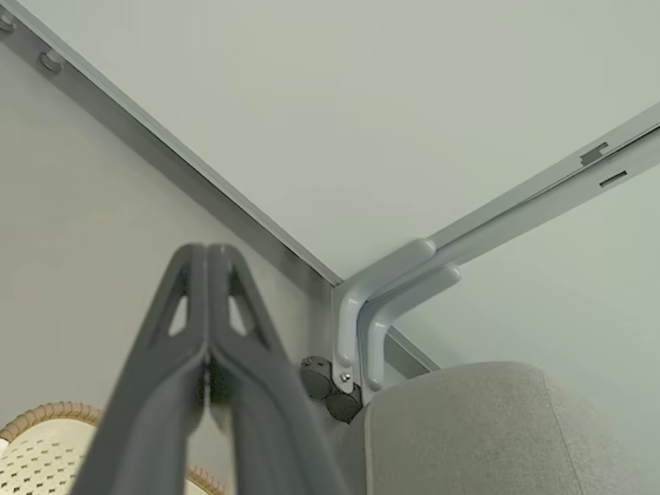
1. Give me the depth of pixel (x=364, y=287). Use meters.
About 0.983m from the camera.
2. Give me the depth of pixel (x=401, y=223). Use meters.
About 0.924m from the camera.
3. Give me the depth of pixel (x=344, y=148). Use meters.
About 0.835m from the camera.
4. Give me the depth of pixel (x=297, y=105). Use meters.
About 0.788m from the camera.
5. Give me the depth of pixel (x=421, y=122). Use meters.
About 0.812m from the camera.
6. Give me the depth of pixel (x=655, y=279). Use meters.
About 0.993m from the camera.
